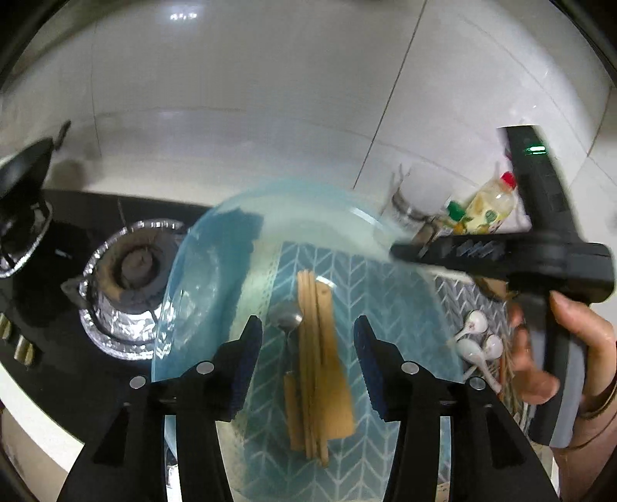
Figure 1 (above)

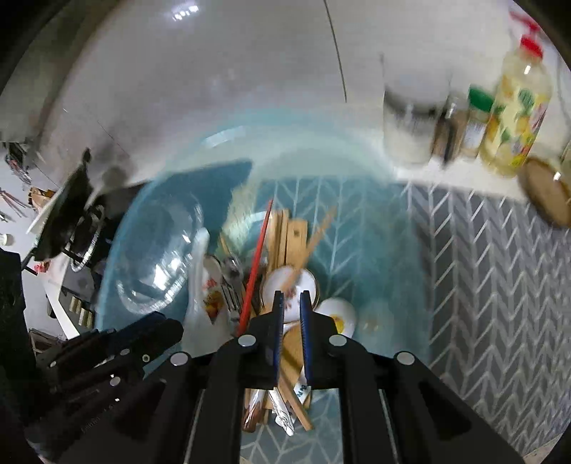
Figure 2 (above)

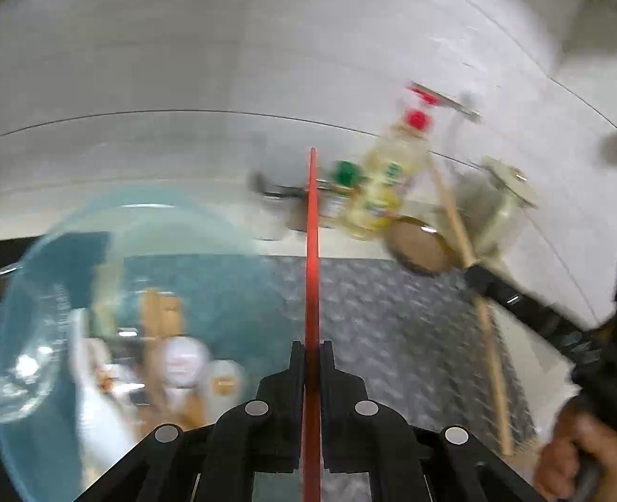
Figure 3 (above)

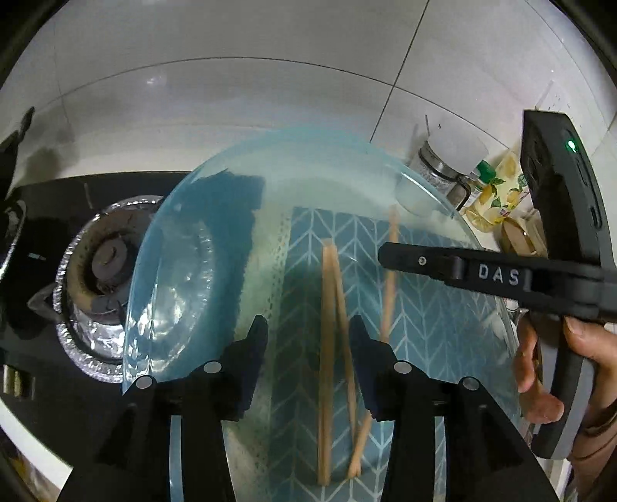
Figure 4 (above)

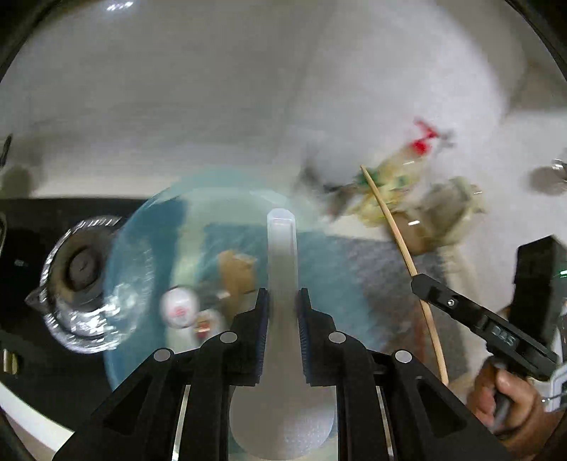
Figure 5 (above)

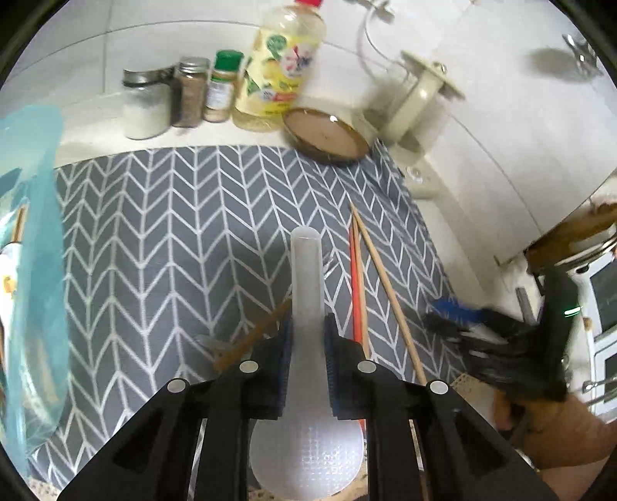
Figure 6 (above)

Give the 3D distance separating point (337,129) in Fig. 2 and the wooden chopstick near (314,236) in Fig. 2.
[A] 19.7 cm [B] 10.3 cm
A
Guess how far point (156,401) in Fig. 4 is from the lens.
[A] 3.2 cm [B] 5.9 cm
B
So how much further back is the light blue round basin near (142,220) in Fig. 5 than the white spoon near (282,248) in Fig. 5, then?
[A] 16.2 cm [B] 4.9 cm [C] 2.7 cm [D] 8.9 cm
A
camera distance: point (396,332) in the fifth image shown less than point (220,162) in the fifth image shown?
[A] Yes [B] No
A
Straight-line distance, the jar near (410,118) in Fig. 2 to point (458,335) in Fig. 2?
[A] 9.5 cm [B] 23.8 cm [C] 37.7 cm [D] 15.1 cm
B
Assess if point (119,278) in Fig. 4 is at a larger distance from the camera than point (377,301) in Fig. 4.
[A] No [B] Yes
A
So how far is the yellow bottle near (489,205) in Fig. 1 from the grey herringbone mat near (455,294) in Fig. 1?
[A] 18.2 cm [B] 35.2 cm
A
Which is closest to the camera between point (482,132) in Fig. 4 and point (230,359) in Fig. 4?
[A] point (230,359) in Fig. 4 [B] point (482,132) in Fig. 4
A
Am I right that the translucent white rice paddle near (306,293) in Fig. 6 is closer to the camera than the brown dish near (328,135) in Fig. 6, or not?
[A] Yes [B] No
A
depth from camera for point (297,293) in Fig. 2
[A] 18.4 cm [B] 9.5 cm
A
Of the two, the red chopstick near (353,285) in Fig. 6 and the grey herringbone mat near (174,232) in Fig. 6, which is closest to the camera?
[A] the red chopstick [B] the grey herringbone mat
B
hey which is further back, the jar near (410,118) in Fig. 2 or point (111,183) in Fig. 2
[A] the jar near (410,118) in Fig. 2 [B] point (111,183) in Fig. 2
B
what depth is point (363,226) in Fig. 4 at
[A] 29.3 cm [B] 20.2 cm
A
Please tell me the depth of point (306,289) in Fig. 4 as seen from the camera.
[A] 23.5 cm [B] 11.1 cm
A
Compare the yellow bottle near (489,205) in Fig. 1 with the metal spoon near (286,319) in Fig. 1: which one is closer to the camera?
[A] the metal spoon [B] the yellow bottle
A
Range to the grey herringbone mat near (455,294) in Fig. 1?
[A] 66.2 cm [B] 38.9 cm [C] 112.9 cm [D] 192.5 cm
B
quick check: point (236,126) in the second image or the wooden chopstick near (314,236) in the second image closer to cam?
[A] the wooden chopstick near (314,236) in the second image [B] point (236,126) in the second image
A
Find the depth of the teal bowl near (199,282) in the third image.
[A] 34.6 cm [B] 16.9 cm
A
